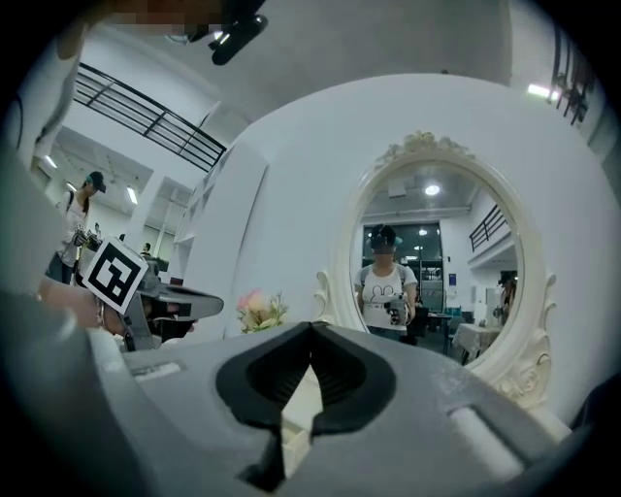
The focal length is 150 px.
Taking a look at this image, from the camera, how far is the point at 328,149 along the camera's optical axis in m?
0.63

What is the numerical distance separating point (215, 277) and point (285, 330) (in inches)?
28.81

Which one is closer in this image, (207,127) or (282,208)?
(282,208)

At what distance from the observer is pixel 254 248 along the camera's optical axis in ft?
2.28

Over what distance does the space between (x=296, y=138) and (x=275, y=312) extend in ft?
3.42

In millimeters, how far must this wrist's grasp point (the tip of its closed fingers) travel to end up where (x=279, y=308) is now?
253

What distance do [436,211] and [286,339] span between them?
46.4 centimetres

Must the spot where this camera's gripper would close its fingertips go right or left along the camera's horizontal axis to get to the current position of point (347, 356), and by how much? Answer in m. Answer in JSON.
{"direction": "right", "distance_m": 0.025}

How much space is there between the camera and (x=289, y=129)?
0.98 meters

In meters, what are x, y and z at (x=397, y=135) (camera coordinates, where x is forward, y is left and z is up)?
(0.443, -0.335, 0.445)

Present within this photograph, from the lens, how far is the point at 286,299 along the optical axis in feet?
1.64

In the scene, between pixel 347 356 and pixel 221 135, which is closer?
pixel 347 356

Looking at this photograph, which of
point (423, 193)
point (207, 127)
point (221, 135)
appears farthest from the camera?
point (221, 135)

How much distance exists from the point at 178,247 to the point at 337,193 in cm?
130.1

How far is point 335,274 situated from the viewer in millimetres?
378

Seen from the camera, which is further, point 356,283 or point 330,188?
point 330,188

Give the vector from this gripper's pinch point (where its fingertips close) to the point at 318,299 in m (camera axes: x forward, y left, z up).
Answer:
(0.286, -0.025, -0.088)

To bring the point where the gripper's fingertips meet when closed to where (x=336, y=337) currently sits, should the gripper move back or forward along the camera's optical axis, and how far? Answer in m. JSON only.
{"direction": "back", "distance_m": 0.024}

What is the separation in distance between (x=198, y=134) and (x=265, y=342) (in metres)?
4.37

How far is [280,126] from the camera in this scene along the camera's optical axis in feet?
3.70

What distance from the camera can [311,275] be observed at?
18.73 inches

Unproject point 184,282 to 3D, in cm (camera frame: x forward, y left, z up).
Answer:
(52.0, 56.5, -15.3)

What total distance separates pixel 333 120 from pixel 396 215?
748 mm

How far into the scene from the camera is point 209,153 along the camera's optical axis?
2.68 m

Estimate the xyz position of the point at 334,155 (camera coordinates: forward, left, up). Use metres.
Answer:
(0.593, -0.099, 0.419)

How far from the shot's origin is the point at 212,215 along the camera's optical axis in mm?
636

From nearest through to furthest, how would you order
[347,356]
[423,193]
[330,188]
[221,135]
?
[347,356] → [423,193] → [330,188] → [221,135]
